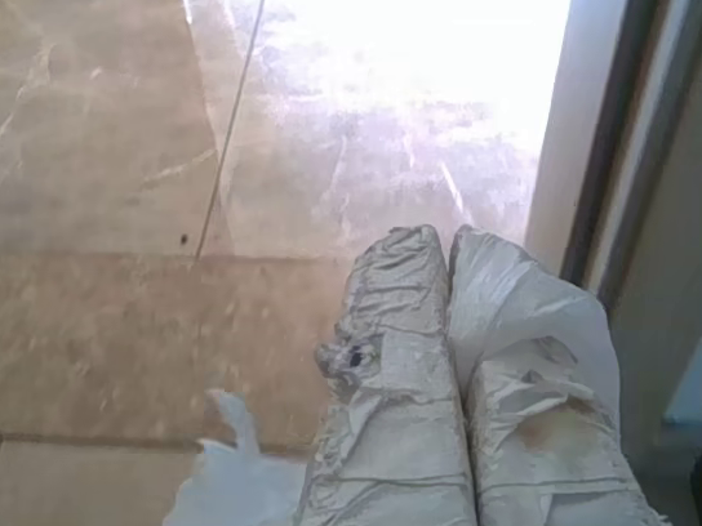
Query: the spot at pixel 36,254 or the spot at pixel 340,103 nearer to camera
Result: The spot at pixel 36,254
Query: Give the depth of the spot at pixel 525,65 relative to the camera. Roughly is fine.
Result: 127 cm
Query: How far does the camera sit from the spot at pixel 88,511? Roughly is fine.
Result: 80 cm
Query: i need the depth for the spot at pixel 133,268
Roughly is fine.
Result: 101 cm
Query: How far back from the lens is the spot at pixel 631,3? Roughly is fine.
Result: 52 cm
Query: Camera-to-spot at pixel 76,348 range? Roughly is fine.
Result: 93 cm
